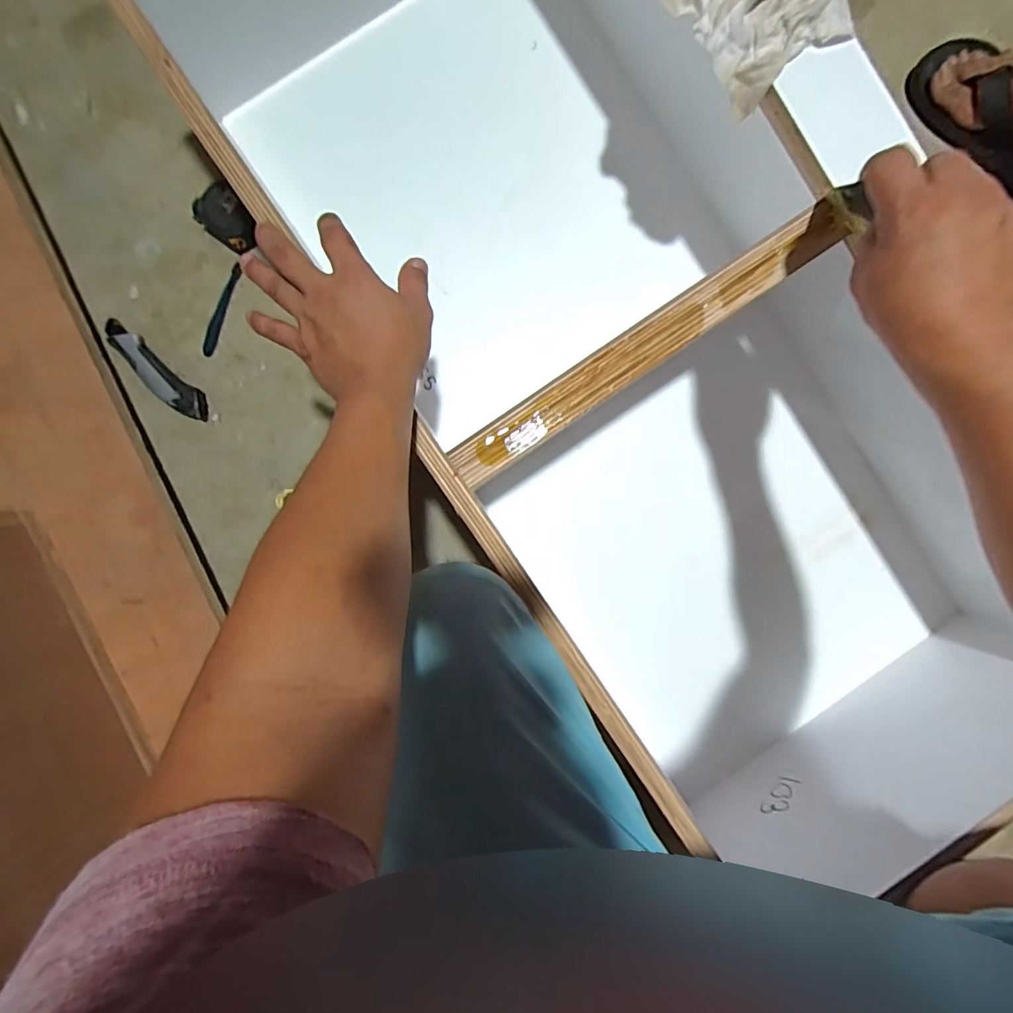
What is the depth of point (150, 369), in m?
0.580
